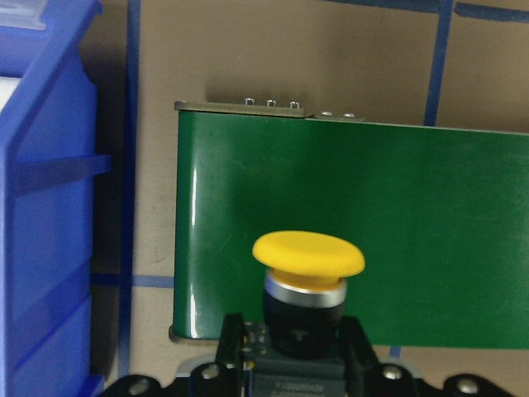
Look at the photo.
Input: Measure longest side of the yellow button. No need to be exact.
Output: Maybe 4 centimeters.
